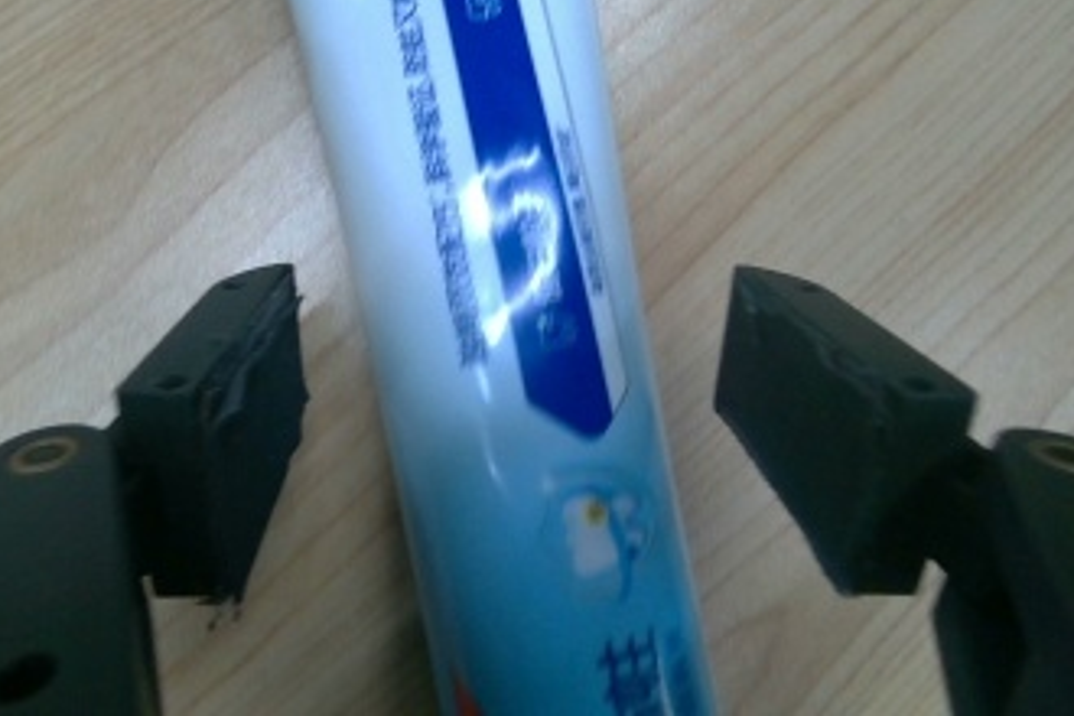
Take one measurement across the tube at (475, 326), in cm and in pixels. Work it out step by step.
True size ≈ 3.7 cm
Edge pixels: (373, 344), (640, 299)
Size in pixels = √((640 − 373)² + (344 − 299)²) = 271 px
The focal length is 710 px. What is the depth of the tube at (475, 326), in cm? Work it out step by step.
Distance = focal length × true size ÷ size in pixels = 710 × 3.7 ÷ 271 = 9.7 cm
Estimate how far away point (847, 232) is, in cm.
12.7
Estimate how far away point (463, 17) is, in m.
0.097
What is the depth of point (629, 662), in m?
0.088
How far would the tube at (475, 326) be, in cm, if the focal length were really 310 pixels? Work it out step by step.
Distance = focal length × true size ÷ size in pixels = 310 × 3.7 ÷ 271 = 4.2 cm
